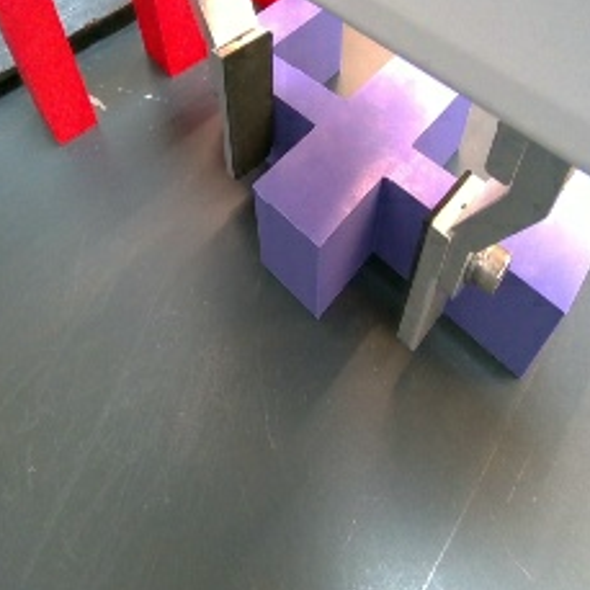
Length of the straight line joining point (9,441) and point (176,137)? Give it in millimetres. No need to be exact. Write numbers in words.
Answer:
One hundred twenty millimetres.
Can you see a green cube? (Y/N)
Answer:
N.
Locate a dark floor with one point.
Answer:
(161,441)
